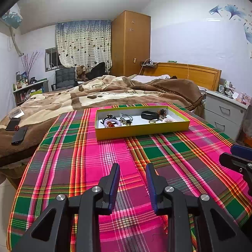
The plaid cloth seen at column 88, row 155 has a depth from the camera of 24.5 centimeters.
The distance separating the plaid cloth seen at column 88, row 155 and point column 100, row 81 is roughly 140.2 centimeters.
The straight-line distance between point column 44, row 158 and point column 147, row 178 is 24.9 centimeters.
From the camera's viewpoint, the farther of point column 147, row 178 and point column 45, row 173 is point column 45, row 173.
